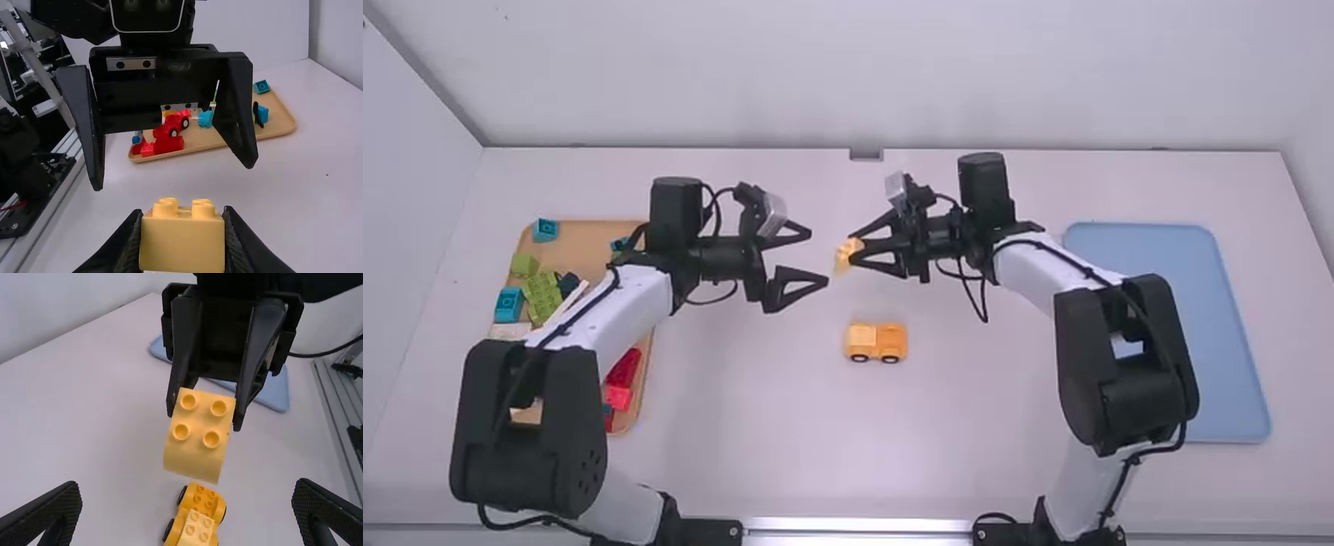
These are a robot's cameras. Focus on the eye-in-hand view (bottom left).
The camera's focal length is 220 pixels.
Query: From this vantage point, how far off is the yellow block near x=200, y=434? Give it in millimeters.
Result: 113
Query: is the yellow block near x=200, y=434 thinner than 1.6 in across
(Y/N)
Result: Y
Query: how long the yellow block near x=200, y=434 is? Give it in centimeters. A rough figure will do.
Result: 5
